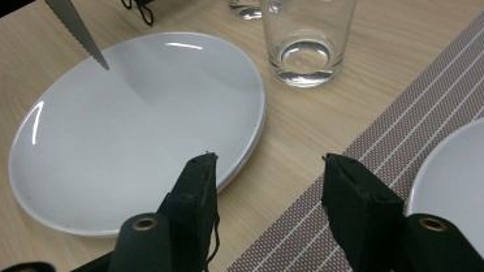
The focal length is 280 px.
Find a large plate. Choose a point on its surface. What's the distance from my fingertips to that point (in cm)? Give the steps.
Where the fingertips would meet: pixel (267, 172), depth ~ 11.2 cm
Large plate: pixel (132, 130), depth ~ 23.8 cm
Ahead = object depth - fingertip depth = 23.8 - 11.2 = 12.6 cm
Right of the fingertips ~ -10.4 cm
Down from the fingertips ~ -2.8 cm
Total distance = sqrt(ahead**2 + right**2 + down**2) = sqrt(12.6**2 + (-10.4)**2 + (-2.8)**2) = 16.6 cm
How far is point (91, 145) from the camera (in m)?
0.233
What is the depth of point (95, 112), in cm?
25.4
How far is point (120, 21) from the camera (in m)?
0.351
